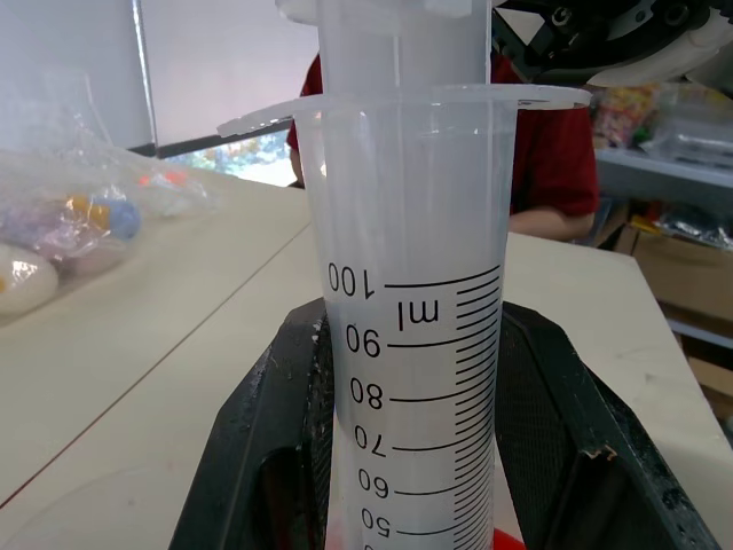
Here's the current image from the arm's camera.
Let me know the depth of the surface at (373, 313).
=> ~2.9 in.
Quick one: depth of the surface at (403, 392)?
=> ~3.0 in.
Depth to the surface at (499, 135), please.
=> ~2.8 in.
So how far away from us is the surface at (415, 146) in this picture?
=> ~2.6 in.
Please give distance of the surface at (452, 275) from the surface at (373, 313).
=> ~0.5 in.
